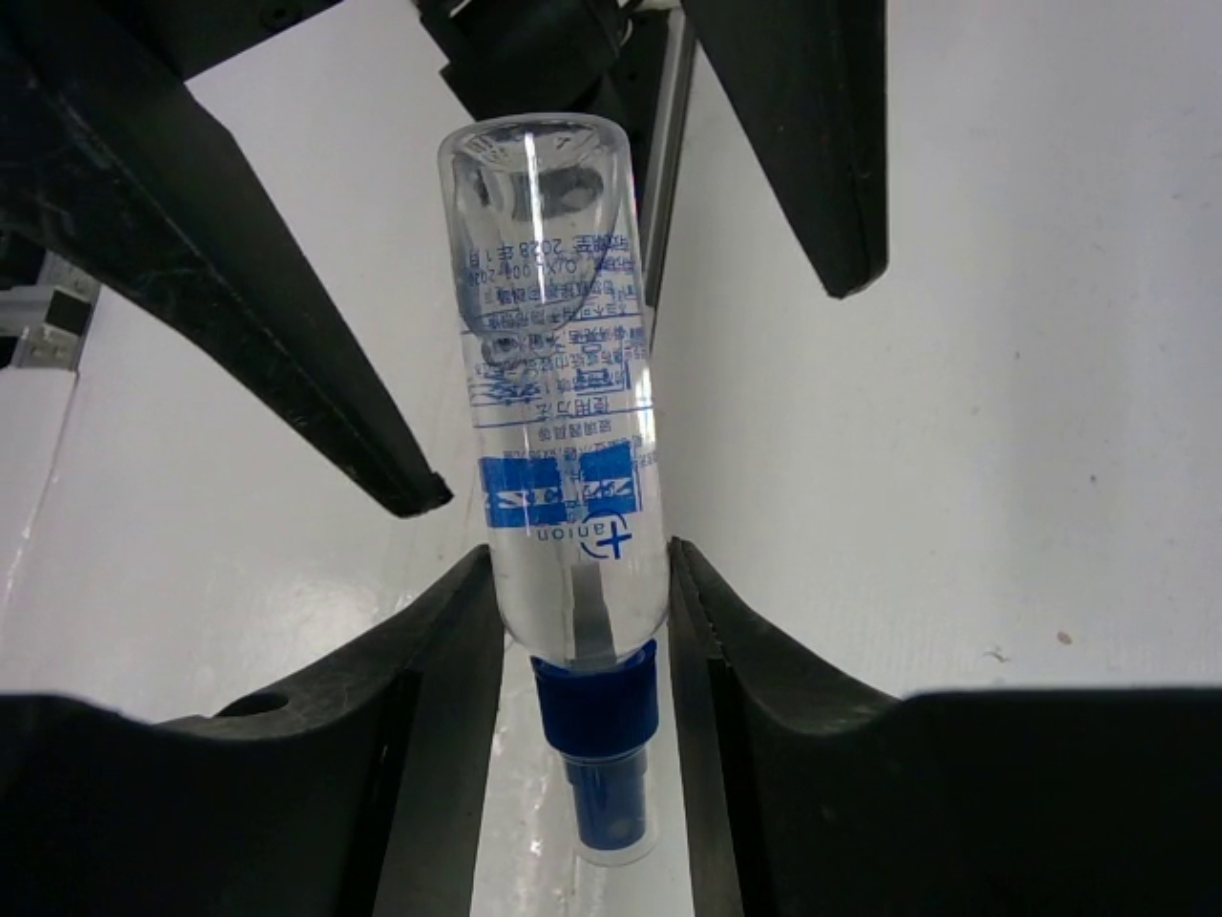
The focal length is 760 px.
### gripper aperture needed for the bottle?
~2.9 centimetres.

### how big is the bottle lengthwise
~13.4 centimetres.

### Please report the distance between the lens and the bottle.
~11.5 centimetres.

